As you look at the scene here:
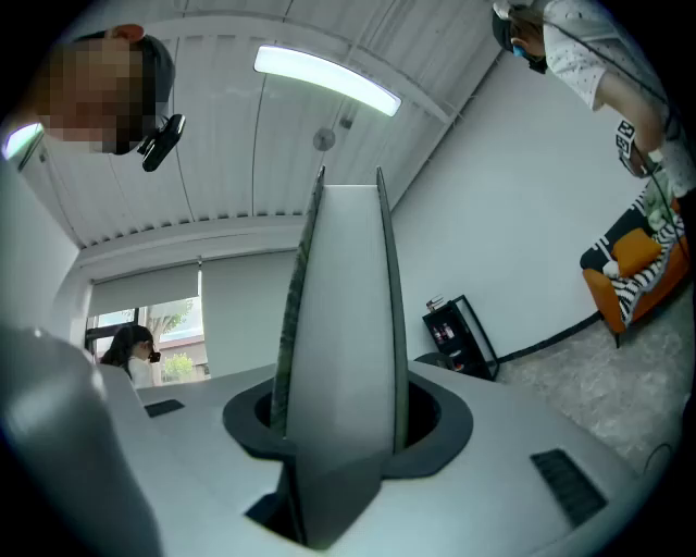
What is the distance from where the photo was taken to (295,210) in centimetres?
222.9

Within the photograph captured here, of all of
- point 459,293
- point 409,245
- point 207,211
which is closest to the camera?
point 207,211

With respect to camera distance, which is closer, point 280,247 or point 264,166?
point 264,166

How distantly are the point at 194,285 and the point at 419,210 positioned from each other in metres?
3.261

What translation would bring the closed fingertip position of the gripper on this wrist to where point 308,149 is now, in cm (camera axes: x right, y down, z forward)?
(-41.9, -146.7, 143.4)

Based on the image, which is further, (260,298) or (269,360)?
(260,298)

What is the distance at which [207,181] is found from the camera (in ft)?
4.257

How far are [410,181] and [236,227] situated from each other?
100.97 inches

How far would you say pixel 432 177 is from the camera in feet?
6.746

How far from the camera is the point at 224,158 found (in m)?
1.208

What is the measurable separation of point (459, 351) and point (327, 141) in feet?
8.674

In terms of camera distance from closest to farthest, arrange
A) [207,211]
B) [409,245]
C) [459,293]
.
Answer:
[207,211] → [459,293] → [409,245]

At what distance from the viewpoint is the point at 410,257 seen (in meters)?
2.621

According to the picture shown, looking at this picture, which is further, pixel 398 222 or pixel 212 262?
pixel 398 222

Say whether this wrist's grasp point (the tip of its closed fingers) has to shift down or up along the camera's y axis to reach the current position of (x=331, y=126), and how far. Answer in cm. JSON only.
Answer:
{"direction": "up", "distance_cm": 165.2}

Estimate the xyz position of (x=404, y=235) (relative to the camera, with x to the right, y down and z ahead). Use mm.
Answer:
(983, -695, 2673)

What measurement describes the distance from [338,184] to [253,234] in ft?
4.431

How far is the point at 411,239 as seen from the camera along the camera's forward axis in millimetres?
2558

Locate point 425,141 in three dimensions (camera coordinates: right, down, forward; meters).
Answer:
(1.116, -1.891, 1.792)

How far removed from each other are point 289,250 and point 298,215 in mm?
536

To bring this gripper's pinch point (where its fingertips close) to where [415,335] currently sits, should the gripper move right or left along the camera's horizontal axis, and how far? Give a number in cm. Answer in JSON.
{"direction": "right", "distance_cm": 91.7}

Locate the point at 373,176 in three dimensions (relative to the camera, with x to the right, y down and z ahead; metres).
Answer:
(0.405, -1.487, 2.217)

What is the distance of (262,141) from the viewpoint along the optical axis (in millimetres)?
1261

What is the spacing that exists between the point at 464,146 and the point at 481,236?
1235 mm

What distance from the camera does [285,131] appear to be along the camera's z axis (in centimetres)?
126.4

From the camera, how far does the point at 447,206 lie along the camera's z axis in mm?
1965

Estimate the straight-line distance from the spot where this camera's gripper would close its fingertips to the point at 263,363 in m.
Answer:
1.743
